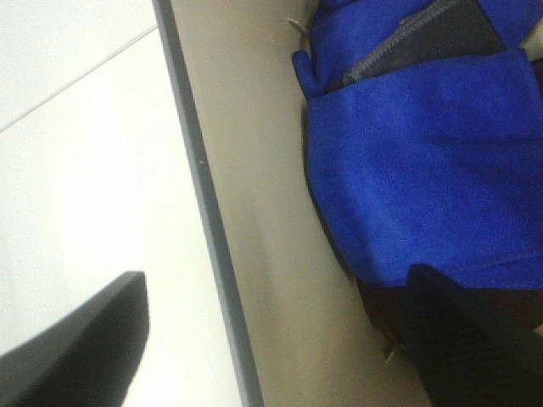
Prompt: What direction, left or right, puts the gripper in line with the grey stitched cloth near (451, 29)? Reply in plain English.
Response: Relative to my fingers, the grey stitched cloth near (451, 29) is on my right.

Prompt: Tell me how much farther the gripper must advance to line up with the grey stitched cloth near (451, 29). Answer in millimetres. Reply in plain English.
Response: To be level with the grey stitched cloth near (451, 29), the gripper must still advance 231 millimetres.

